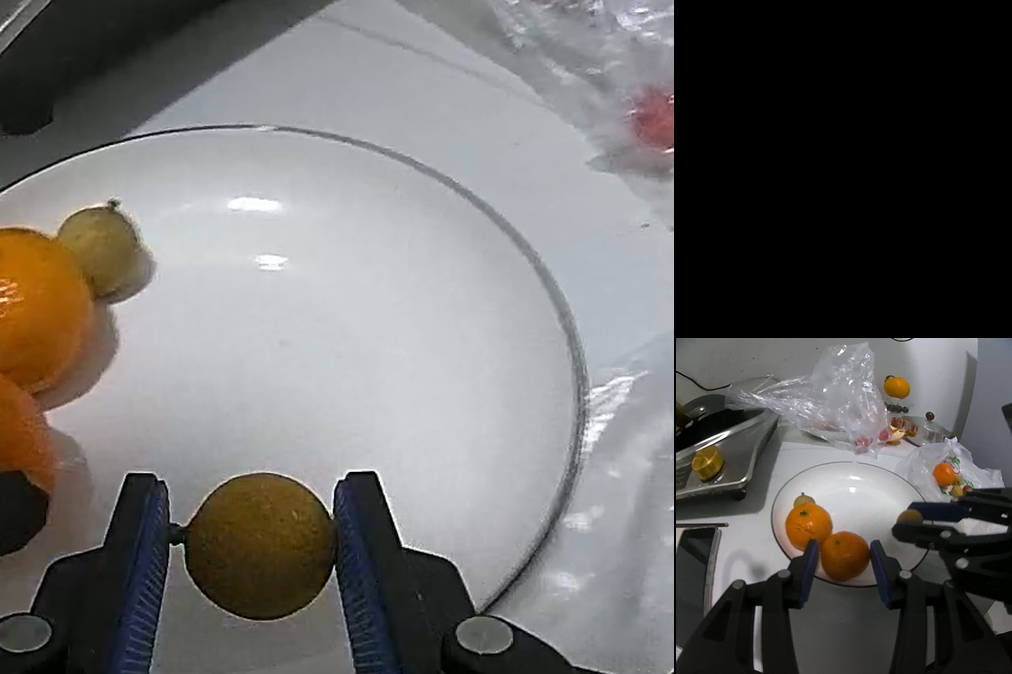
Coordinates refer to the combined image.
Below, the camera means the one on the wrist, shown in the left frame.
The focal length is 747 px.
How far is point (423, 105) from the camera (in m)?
0.30
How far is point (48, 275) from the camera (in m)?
0.18
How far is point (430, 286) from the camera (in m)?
0.20
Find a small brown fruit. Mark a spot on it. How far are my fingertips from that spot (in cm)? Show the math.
Where the fingertips would meet: pixel (254, 503), depth: about 12.9 cm
Small brown fruit: pixel (261, 543), depth: about 11.0 cm
Ahead = object depth - fingertip depth = 11.0 - 12.9 = -1.9 cm
Right of the fingertips: about 0.1 cm
Down from the fingertips: about 0.1 cm
Distance = sqrt(ahead^2 + right^2 + down^2) = sqrt((-1.9)^2 + 0.1^2 + 0.1^2) = 1.9 cm
